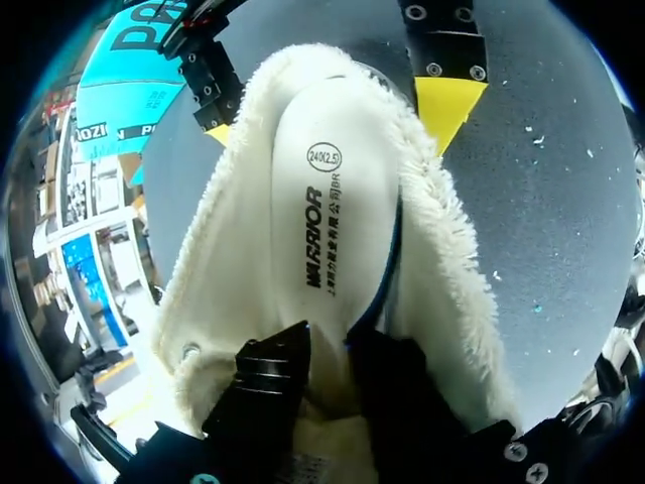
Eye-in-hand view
What's the depth to the surface at [386, 70]? Measure in cm.
Answer:
The z-distance from the camera to the surface at [386, 70] is 7.5 cm.
Tell me the distance from the camera to the surface at [185, 132]. Measure in cm.
Answer:
In camera coordinates, the surface at [185, 132] has a depth of 17.7 cm.
Say whether the surface at [156, 220] is located less than 70 cm from the camera that shot this. (Y/N)
Answer:
Y
I'd like the distance from the camera to the surface at [189, 182]. Measure in cm.
Answer:
From the viewpoint of this photo, the surface at [189, 182] is 19.1 cm away.
What's the distance from my viewpoint to the surface at [170, 127]? Measure in cm.
Answer:
The range from the camera to the surface at [170, 127] is 19.9 cm.
What is the true 3D distance from the surface at [495, 212] to the surface at [170, 127]? Measure in cm.
Answer:
From the surface at [495, 212] to the surface at [170, 127] it is 35.2 cm.
